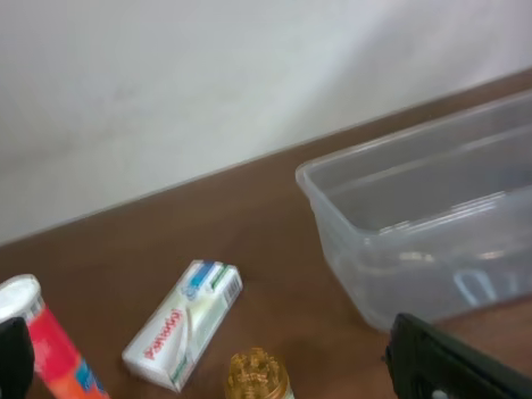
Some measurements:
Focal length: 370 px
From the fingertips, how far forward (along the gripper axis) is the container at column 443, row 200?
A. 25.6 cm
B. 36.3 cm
A
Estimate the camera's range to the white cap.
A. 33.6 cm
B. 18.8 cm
B
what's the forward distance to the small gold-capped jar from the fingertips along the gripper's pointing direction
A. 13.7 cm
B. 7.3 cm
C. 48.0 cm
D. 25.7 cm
B
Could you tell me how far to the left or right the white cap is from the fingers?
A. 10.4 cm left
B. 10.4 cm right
A
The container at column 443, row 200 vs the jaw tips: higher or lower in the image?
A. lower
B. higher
B
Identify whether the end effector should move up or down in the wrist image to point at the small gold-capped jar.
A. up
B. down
B
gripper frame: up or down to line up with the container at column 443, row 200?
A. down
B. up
A
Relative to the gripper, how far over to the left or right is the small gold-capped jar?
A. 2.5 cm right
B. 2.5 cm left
A
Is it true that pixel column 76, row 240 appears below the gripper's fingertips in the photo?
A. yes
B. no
B
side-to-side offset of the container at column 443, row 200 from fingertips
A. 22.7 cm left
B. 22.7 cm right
B
